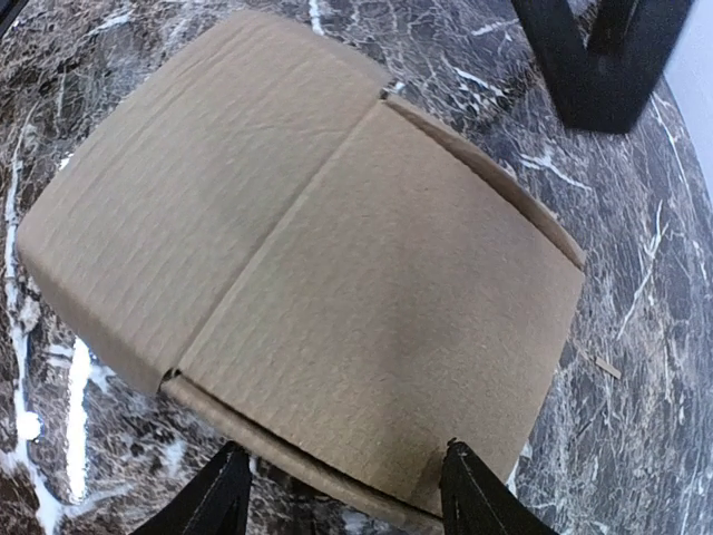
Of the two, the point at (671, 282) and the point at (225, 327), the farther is the point at (671, 282).
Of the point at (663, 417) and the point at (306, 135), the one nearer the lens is the point at (306, 135).
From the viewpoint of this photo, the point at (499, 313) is 10.9 cm away.
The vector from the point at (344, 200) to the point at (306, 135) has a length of 2.2 cm.
